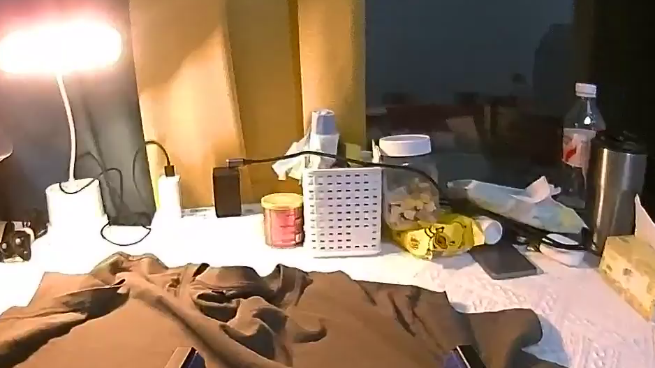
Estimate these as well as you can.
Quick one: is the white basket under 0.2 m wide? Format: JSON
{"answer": true}
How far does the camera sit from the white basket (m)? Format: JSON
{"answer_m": 0.518}
